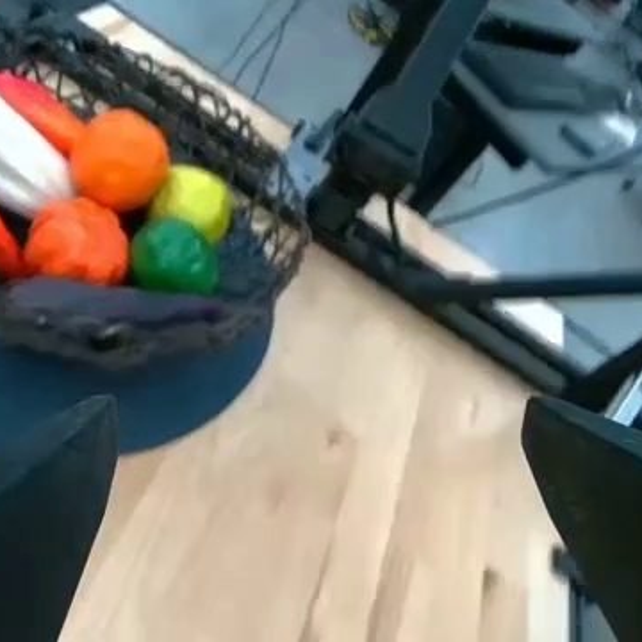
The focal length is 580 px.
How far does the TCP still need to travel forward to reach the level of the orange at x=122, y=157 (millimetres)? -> Approx. 348 mm.
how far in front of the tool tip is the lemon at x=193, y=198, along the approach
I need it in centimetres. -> Looks like 38.2 cm.
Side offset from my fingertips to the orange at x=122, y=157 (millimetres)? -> Roughly 119 mm left.
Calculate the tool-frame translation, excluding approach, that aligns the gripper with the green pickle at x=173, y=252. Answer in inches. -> The gripper should go 3.2 in left and 1.6 in down.
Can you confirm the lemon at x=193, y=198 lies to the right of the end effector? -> No
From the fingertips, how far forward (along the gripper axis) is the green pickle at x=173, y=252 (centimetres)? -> 32.6 cm forward.
